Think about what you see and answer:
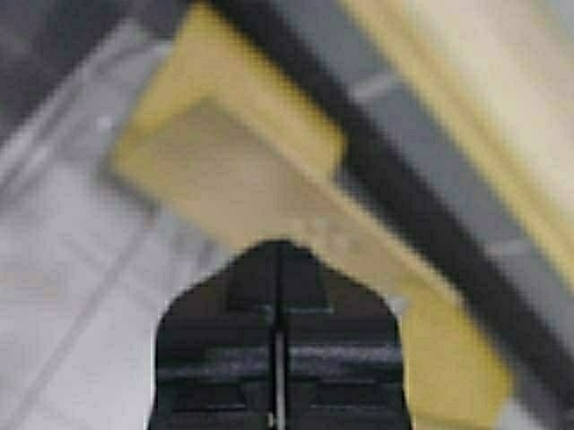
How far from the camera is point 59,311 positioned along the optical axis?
3.800 ft

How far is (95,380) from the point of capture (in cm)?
116.9

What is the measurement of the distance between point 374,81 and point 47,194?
2.884ft

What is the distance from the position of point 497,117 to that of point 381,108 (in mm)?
539

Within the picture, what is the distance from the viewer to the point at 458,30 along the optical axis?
109.1 centimetres

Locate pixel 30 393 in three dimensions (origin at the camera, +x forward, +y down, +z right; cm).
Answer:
(108.5, 29.9, -46.7)

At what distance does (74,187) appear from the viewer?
1.239 meters

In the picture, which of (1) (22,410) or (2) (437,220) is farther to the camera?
(2) (437,220)

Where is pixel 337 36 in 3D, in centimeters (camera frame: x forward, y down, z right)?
(153.2, -50.3, 13.3)

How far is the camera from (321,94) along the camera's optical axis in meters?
1.691

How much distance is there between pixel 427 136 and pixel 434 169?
0.122 m

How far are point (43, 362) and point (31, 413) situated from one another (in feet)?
0.304

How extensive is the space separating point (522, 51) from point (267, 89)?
1.879 feet

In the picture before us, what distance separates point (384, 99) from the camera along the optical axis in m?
1.589

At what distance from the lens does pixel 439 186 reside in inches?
68.82

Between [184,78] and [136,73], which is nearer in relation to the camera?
[184,78]

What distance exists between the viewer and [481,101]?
3.543 feet

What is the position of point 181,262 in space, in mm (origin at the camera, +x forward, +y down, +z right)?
(1369, 74, -241)

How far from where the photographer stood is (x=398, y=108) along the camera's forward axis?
159.0cm

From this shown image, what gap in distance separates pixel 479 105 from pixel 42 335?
0.917 meters
